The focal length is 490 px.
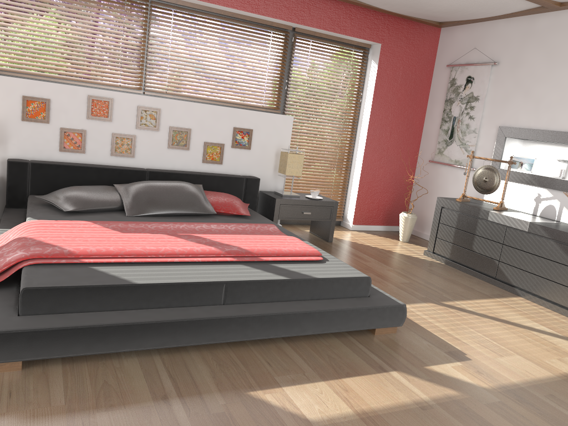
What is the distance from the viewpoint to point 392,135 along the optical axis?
572 cm

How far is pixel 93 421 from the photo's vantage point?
1.78 metres

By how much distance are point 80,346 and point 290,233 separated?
1967 millimetres

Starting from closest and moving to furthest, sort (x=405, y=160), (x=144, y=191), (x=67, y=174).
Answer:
1. (x=144, y=191)
2. (x=67, y=174)
3. (x=405, y=160)

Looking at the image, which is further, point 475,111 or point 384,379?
point 475,111

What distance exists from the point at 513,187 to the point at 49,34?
444 centimetres

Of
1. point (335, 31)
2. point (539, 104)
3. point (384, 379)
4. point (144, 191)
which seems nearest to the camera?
point (384, 379)

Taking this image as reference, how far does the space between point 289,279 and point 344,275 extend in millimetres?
386

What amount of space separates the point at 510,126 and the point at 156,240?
367 centimetres

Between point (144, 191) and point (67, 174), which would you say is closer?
point (144, 191)

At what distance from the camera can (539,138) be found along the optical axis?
177 inches

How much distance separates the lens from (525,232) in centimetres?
402

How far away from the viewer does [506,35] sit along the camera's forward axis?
4.88 m

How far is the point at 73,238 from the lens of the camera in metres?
2.72

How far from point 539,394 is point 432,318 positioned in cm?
90

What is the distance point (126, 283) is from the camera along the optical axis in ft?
7.55

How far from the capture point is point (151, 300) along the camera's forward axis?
7.70 feet

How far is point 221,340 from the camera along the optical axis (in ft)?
7.85

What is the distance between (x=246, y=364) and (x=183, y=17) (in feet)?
11.4

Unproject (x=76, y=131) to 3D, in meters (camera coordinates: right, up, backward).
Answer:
(-1.74, 0.69, -4.13)

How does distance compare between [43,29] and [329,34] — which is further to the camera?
[329,34]

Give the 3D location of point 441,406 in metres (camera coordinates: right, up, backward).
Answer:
(0.70, -0.86, -2.18)

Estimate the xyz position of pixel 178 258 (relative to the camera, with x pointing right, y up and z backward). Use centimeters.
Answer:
(-58, -25, -271)
